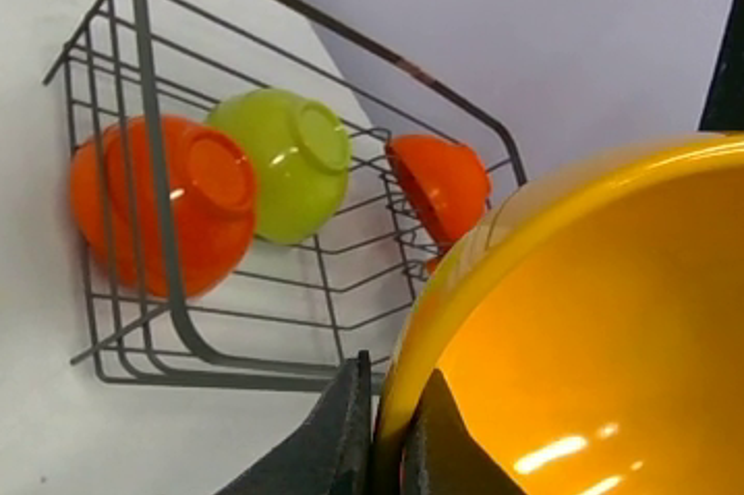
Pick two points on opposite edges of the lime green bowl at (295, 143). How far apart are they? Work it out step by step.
Physical size ≈ 9.7 cm
Opposite edges: (261, 90), (321, 225)
Size in pixels = √((321 - 261)² + (225 - 90)²) = 148 px
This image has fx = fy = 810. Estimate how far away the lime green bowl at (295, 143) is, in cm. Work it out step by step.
Depth = focal length · physical size / size in pixels = 810 · 9.7 / 148 = 53.1 cm
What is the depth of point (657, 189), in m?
0.15
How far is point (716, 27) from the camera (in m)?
0.68
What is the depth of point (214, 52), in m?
0.61
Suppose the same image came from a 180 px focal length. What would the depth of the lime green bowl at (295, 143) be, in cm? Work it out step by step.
Depth = focal length · physical size / size in pixels = 180 · 9.7 / 148 = 11.8 cm
